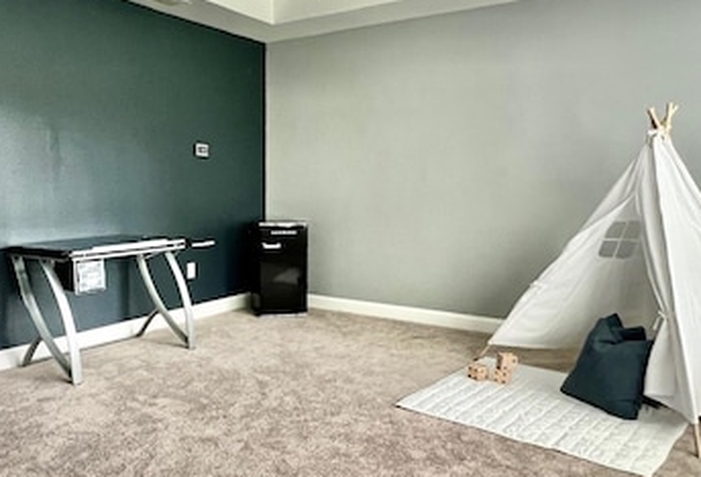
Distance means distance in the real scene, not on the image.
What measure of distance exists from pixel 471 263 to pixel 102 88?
2.81 meters

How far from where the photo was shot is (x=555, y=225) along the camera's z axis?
3897 millimetres

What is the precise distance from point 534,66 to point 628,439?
2506mm

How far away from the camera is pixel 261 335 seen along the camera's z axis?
4073mm

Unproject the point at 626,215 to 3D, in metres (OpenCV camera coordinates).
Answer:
(1.46, -0.12, 3.03)

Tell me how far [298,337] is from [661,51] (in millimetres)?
2936

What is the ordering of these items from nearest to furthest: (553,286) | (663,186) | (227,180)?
(663,186) → (553,286) → (227,180)

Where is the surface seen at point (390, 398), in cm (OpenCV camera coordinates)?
(20, 83, 291)

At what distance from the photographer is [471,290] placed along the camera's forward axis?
424cm

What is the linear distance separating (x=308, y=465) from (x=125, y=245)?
5.80ft

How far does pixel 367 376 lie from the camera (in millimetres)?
3242

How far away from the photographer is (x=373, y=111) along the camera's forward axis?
15.1 feet

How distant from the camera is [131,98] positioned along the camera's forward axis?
3965 millimetres

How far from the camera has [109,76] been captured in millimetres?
3820

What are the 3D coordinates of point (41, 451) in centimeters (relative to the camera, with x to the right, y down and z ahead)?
(-125, 87, 227)

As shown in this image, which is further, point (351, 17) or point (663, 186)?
point (351, 17)

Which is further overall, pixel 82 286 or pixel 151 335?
pixel 151 335

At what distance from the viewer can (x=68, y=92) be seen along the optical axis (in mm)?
3588

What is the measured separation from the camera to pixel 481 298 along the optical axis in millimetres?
4209

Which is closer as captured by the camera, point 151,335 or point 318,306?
point 151,335

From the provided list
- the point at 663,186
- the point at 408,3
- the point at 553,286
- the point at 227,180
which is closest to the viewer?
the point at 663,186

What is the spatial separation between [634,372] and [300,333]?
2.26 metres

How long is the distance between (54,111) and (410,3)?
239 cm
